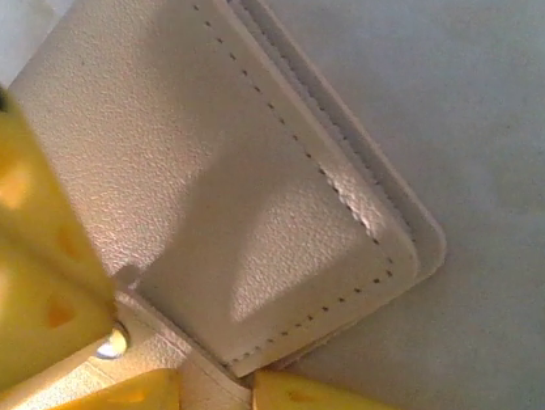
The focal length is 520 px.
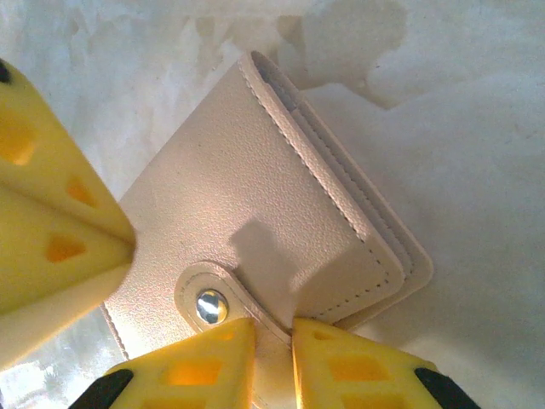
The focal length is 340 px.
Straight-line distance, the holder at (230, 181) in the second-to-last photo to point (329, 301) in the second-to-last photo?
It comes to 2.4 cm.

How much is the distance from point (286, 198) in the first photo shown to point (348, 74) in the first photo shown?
They're about 2.5 cm apart.

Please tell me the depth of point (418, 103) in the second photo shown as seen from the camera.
It's 8.1 cm away.

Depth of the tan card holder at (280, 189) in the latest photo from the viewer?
The camera is 8.5 cm from the tan card holder at (280, 189) in the latest photo.

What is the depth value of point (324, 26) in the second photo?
The depth is 9.4 cm.

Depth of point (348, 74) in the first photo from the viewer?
8.7 cm or so.

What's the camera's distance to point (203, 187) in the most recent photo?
It's 9.7 cm away.

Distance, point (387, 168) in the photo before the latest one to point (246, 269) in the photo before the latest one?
My estimate is 2.6 cm.

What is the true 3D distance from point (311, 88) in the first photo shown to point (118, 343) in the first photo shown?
I'd say 5.5 cm.

